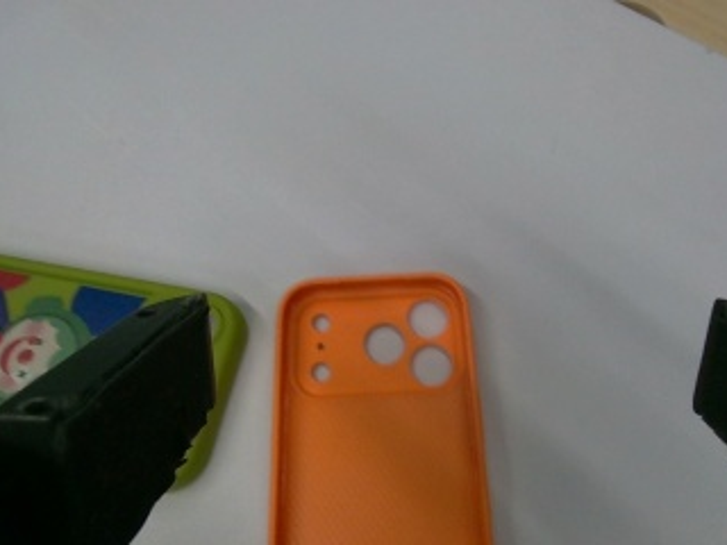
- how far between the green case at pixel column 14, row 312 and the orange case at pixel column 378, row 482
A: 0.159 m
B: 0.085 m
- A
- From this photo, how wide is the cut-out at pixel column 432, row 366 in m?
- 0.016 m.
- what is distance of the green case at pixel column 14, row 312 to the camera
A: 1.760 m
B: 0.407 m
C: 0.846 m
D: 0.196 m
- D
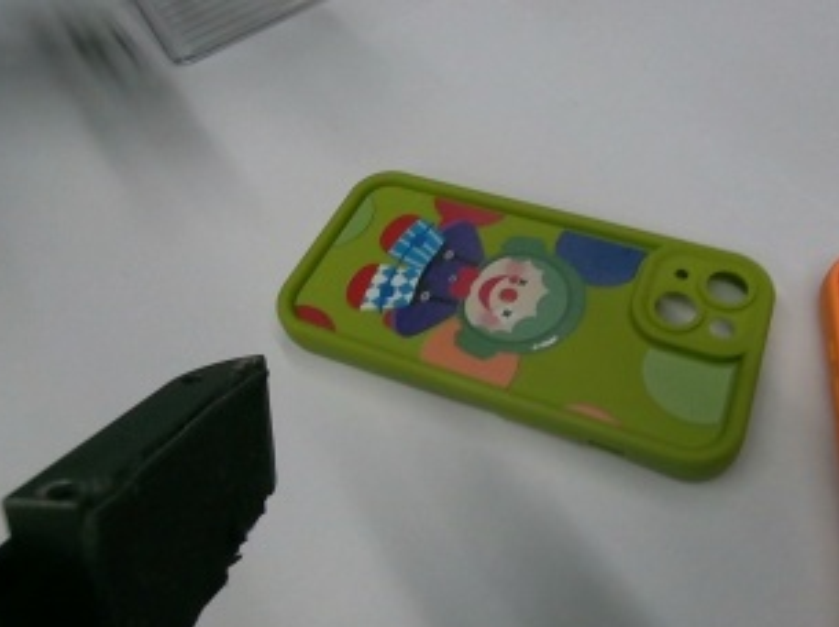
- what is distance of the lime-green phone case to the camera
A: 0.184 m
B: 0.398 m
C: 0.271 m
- A
